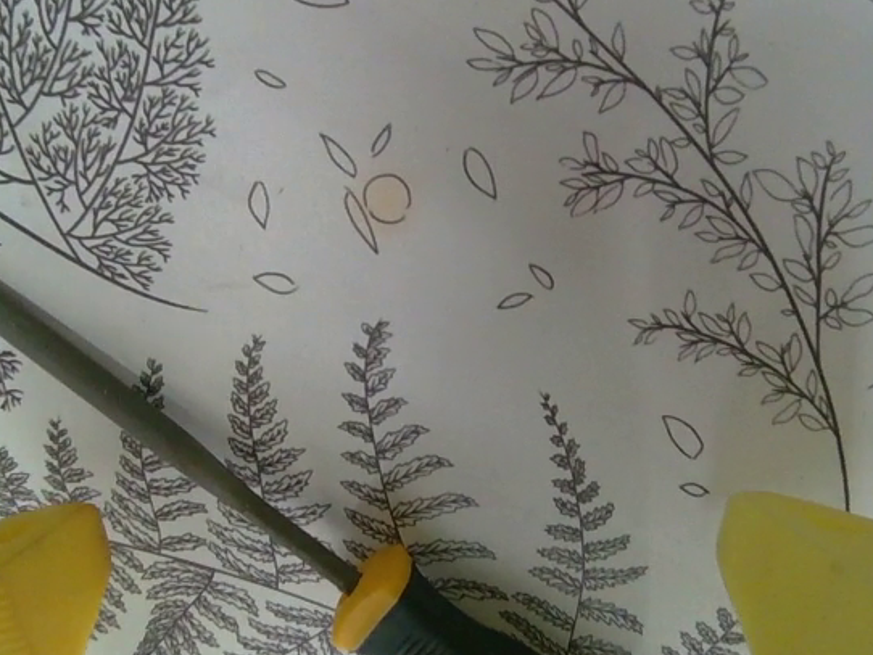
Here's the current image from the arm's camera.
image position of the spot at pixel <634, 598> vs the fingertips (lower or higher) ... lower
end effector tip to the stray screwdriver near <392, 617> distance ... 0.014 m
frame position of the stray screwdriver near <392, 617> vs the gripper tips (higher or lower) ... lower
